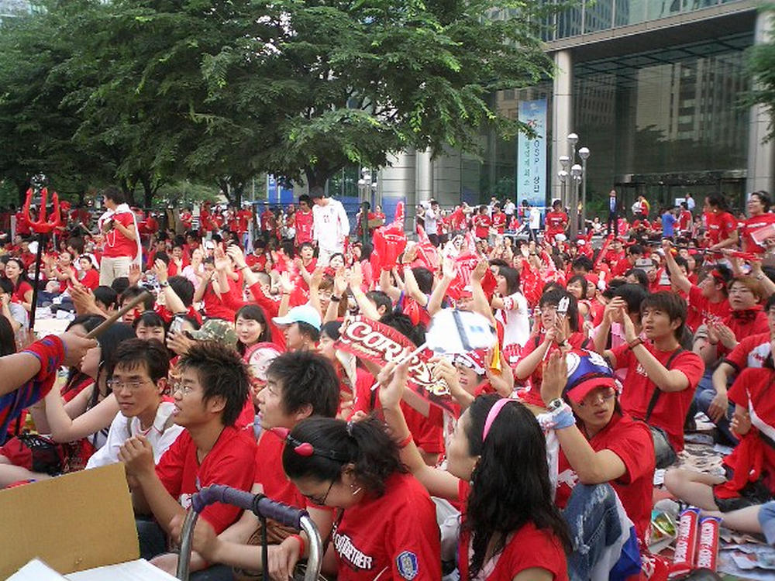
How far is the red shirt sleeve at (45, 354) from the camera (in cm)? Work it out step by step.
Edges: (25, 352), (58, 336)
Actual size ~ 8.7 cm
Apparent size = sqrt((58 - 25)**2 + (352 - 336)**2) = 37 px
Focal length ~ 830 px
Distance = focal length * actual size / apparent size = 830 * 8.7 / 37 = 195.2 cm
